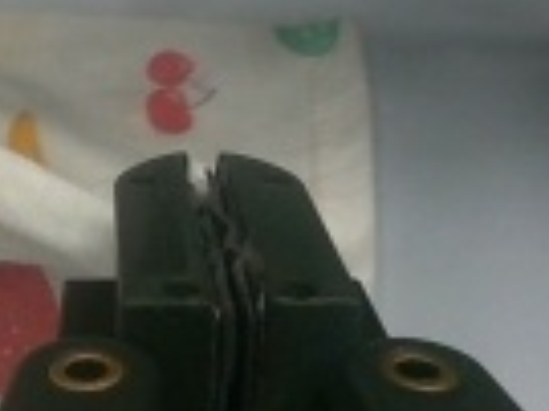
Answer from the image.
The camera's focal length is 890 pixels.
Could you tell me how far apart the point at (225, 368) and the point at (473, 339) really are?
Straight line: 151 mm.
Could you tell me how far apart the point at (6, 59) and the point at (514, 34) really are?
Straight line: 159 mm.
Could you tell me how far apart the point at (213, 2) and the point at (477, 286) really are?
Straight line: 124 mm.
How much distance separates the camera from the point at (225, 368)?
Around 83 mm.
From where this photo was taken, how far away is the point at (473, 339)?
It's roughly 224 mm from the lens.
What's the distance from my viewpoint to the point at (6, 59)?
263 mm or so.
